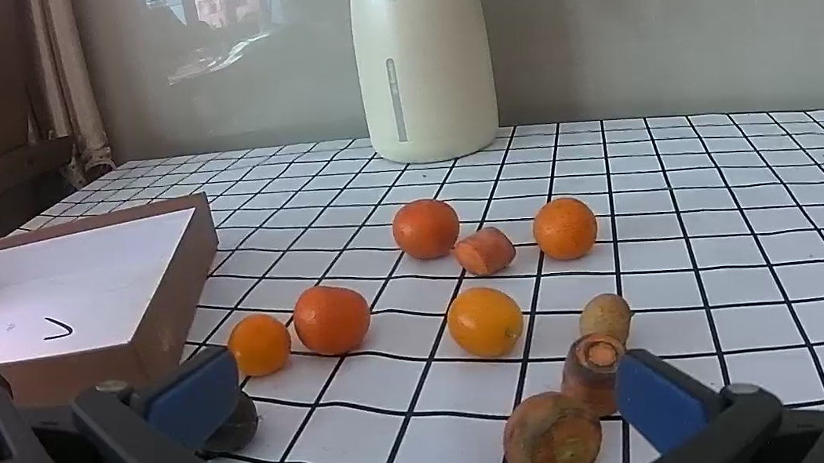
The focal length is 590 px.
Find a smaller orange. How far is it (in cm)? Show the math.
Pixel: (257, 342)
Endpoints: (248, 316), (273, 372)
Size in pixels = √((273 - 248)² + (372 - 316)²) = 61 px
Real size ≈ 3.1 cm
Depth = focal length × real size / size in pixels = 590 × 3.1 / 61 = 30.0 cm
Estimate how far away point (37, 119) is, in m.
0.751
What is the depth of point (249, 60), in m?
0.713
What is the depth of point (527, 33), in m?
0.618
